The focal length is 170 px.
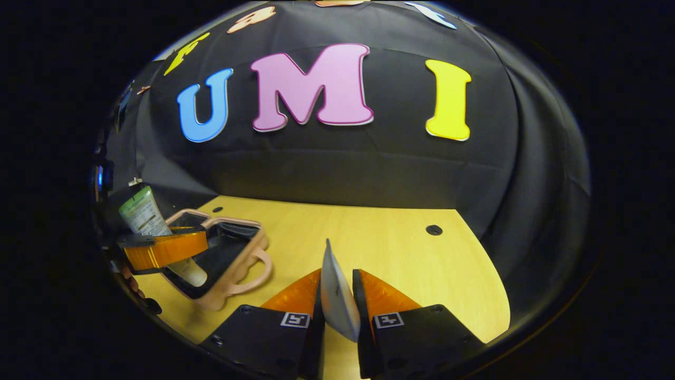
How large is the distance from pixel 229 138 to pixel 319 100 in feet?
1.213

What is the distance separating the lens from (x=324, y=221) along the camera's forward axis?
1.779ft

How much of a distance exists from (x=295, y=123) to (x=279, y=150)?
0.114 meters

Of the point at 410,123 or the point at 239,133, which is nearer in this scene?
the point at 410,123

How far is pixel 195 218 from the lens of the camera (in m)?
0.438

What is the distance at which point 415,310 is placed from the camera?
0.203 feet

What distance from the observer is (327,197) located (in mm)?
606

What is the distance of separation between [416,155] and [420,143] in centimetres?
4.4

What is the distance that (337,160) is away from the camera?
0.508m

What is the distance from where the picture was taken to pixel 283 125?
1.502 ft

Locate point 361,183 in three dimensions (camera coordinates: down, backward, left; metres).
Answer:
(-0.041, -0.547, -0.075)

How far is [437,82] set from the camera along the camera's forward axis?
0.328 m

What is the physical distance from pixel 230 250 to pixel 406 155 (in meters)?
0.595

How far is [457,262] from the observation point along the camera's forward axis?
31.4cm

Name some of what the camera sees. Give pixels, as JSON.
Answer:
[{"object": "green tube", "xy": [145, 219]}, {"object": "pale tube", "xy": [337, 295]}]

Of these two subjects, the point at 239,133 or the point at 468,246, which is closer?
the point at 468,246

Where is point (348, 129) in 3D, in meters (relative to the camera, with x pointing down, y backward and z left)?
(-0.208, -0.446, -0.028)

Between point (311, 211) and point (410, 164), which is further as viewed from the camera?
point (311, 211)
